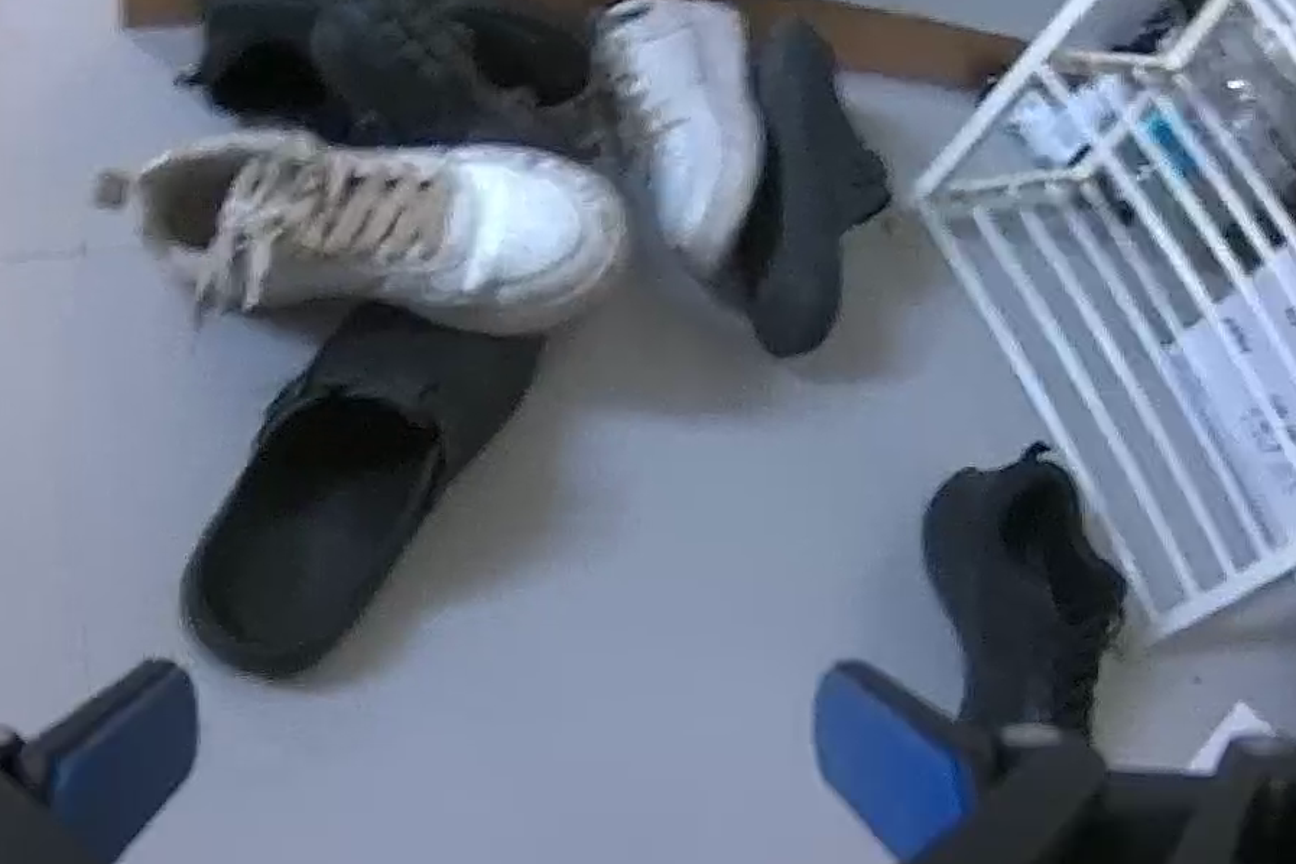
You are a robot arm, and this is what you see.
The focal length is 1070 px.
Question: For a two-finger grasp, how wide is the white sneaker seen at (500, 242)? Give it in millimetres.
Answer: 82 mm

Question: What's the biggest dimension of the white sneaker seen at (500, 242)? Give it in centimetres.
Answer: 27.3 cm

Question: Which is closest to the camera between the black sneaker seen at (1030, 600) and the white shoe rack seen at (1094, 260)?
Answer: the black sneaker

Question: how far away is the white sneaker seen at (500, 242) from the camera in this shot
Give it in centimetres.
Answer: 56.1 cm

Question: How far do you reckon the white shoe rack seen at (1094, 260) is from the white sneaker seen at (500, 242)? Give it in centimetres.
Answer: 63.1 cm

